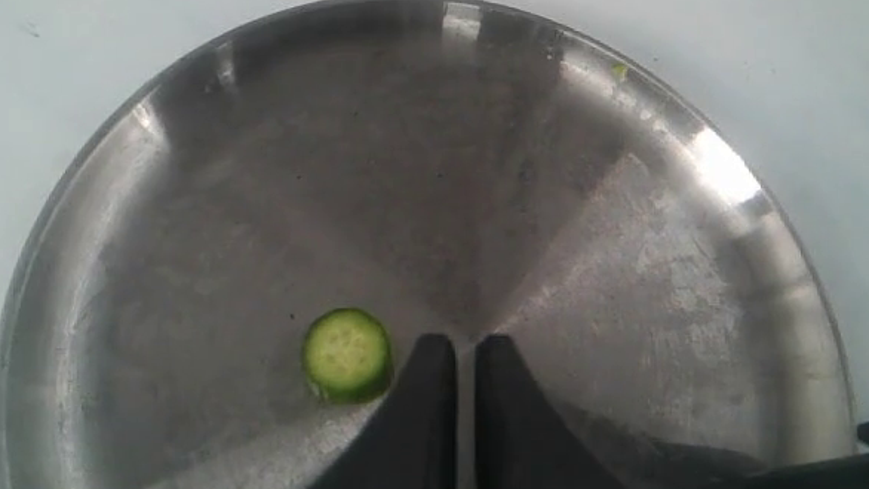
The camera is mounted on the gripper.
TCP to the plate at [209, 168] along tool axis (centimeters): 12
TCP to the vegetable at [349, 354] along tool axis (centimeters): 8
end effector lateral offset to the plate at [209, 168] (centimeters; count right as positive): -8
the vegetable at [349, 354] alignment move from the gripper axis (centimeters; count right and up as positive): -3, -5
